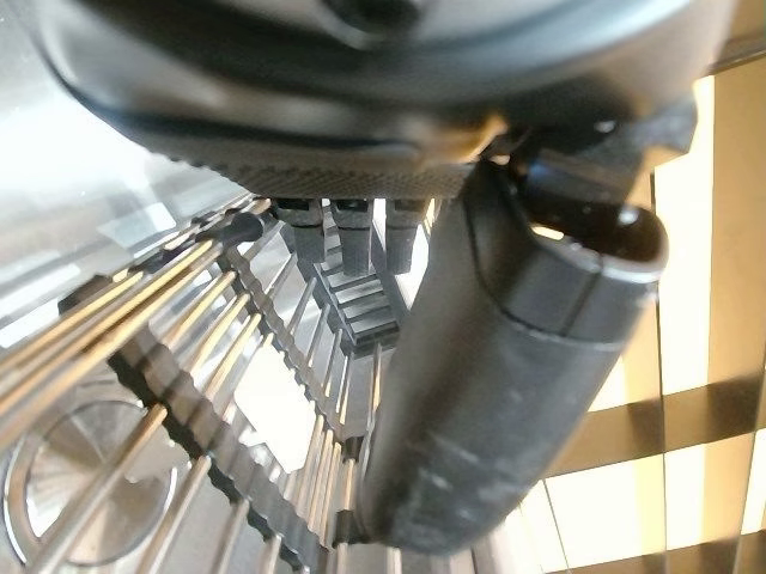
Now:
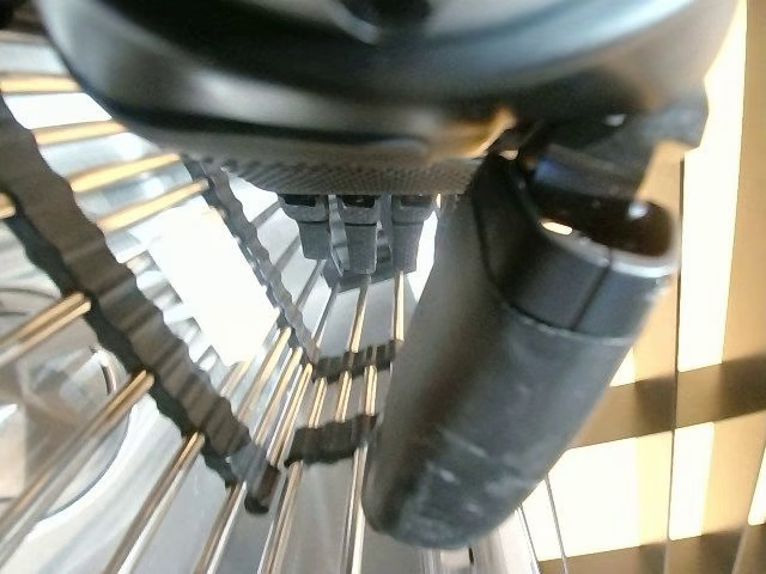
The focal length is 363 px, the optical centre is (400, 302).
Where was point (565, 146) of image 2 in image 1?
on the gripper
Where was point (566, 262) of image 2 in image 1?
on the gripper
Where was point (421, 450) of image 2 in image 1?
on the gripper
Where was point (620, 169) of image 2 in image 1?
on the gripper
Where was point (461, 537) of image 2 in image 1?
on the gripper
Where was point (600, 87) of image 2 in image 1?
on the gripper
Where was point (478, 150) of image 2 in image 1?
on the gripper
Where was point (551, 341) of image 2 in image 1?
on the gripper
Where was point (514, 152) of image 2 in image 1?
on the gripper
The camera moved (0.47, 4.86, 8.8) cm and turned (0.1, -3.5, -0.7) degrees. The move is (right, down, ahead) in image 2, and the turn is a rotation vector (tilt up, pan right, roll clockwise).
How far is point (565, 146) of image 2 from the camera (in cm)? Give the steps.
Same point in image 1: it moves with the camera, so can't triangulate
Estimated depth ~ 5.0 cm
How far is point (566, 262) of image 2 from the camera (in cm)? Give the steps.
Same point in image 1: it moves with the camera, so can't triangulate
Estimated depth ~ 4.1 cm
